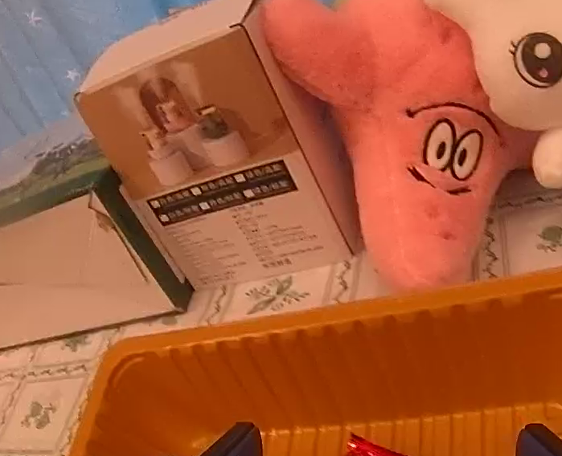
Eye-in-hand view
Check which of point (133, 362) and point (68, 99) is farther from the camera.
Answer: point (68, 99)
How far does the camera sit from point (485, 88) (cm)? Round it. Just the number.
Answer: 31
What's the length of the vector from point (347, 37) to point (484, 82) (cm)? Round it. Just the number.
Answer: 9
